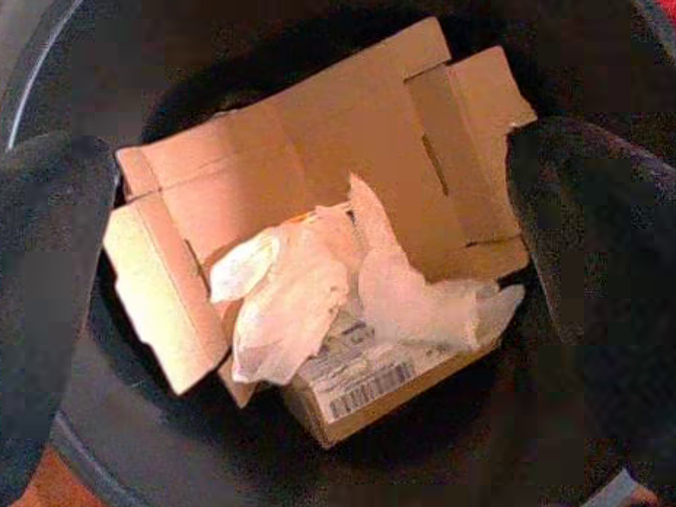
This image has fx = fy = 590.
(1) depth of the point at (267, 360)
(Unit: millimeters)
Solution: The camera is 347 millimeters from the point at (267, 360).
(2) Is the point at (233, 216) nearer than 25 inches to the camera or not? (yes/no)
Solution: Yes
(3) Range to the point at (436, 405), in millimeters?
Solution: Maybe 349 millimeters.
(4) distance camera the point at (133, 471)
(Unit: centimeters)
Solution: 24.6 centimeters or so.
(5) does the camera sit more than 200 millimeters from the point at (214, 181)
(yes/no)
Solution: Yes
